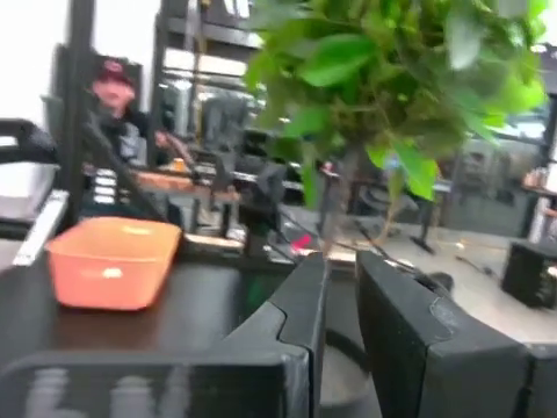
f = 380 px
The depth of the orange bin at 114,261 is 50.4 centimeters.
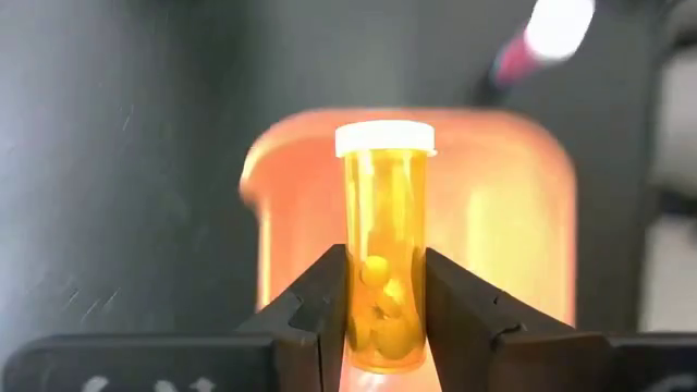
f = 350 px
The depth of the orange bottle at 382,245 is 8.9 centimeters.
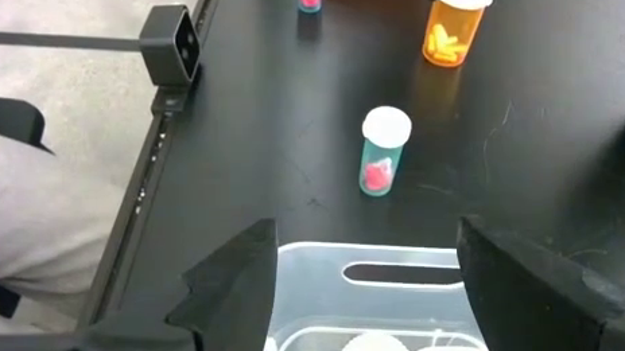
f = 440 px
The depth of the white-capped orange bottle at 458,18 is 32.9 centimeters.
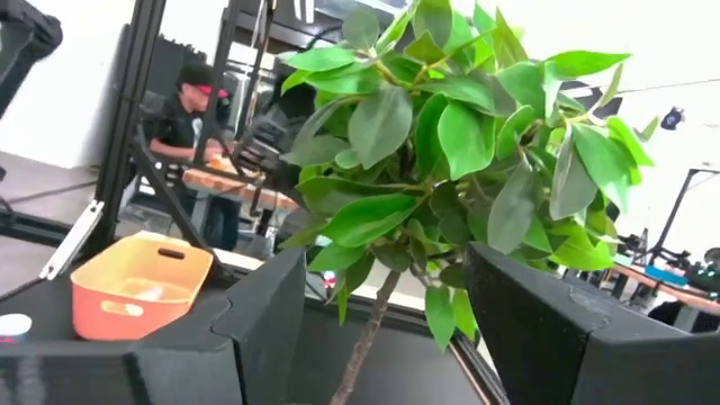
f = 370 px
The depth of the surface at 307,191 is 22.3 centimeters.
